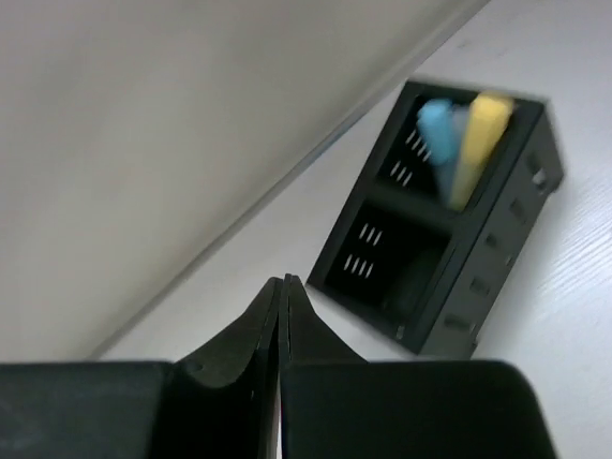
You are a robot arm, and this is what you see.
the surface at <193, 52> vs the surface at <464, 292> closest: the surface at <464, 292>
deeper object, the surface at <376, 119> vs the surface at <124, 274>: the surface at <124, 274>
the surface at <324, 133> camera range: 54.1 cm
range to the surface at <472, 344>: 36.0 cm
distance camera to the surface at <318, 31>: 43.2 cm
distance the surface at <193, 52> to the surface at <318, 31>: 13.0 cm
